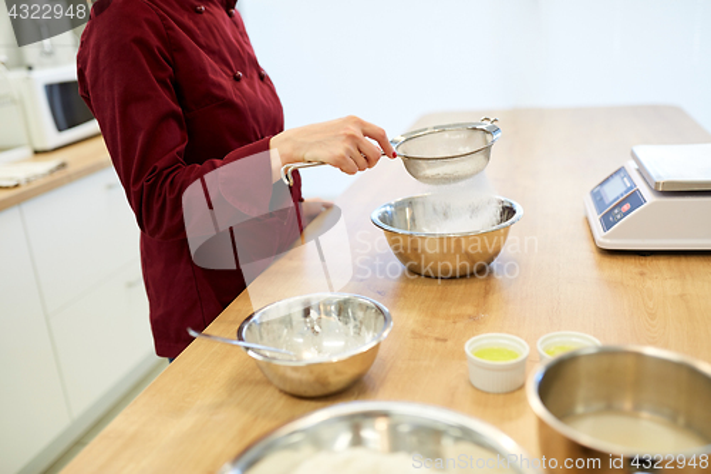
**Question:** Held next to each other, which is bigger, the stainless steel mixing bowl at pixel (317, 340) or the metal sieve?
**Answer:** the metal sieve

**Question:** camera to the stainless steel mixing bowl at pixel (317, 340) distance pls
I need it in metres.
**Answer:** ~1.11 m

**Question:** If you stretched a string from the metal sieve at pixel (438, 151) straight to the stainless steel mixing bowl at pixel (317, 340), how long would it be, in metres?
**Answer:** ~0.40 m

